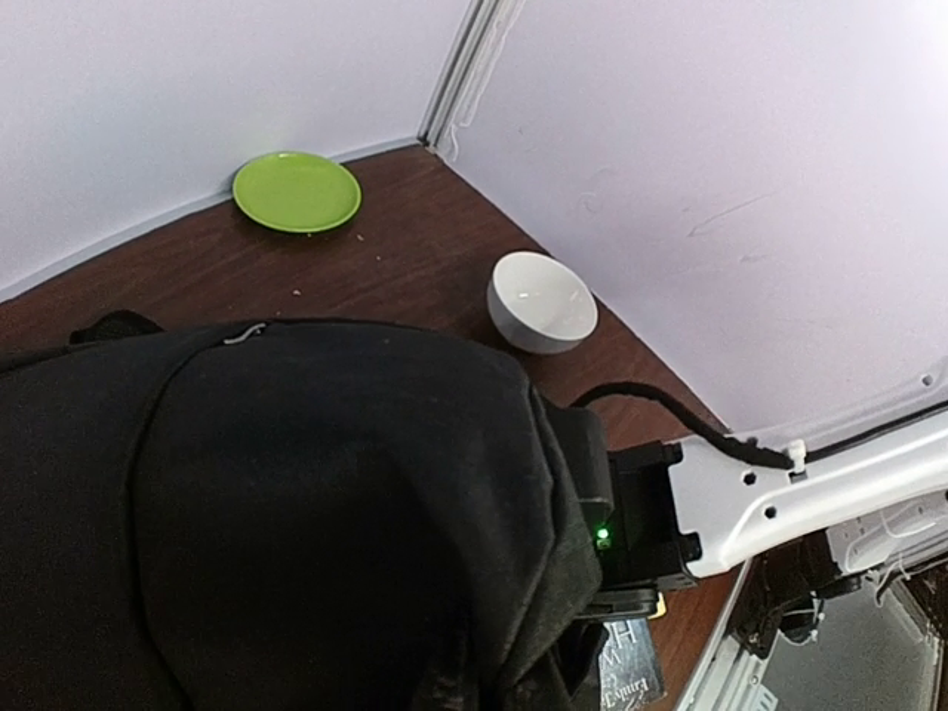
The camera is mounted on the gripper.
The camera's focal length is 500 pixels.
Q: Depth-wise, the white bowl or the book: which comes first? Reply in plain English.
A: That would be the book.
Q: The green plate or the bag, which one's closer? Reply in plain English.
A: the bag
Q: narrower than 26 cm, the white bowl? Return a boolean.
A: True
